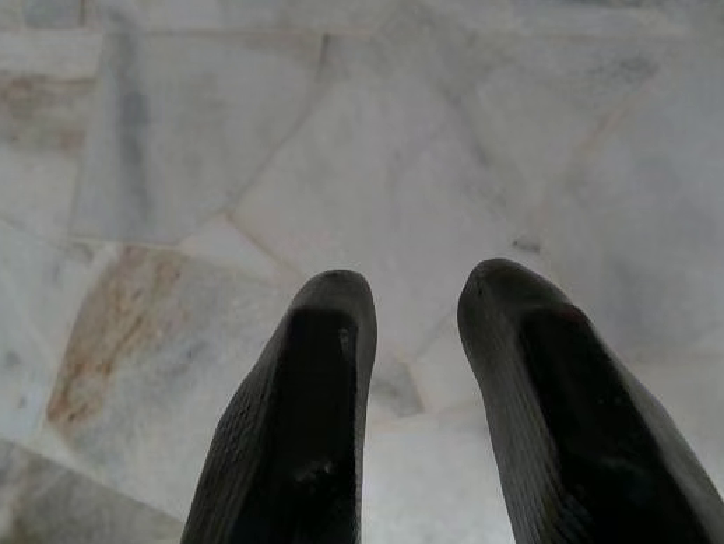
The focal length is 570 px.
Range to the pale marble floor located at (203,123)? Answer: 82.2cm
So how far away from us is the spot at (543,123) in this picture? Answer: 69.9cm
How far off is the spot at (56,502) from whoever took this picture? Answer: 80.7cm
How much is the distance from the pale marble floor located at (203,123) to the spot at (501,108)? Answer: 42.2cm
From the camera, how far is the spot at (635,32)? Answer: 68.8cm
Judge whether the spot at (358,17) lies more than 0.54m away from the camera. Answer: yes
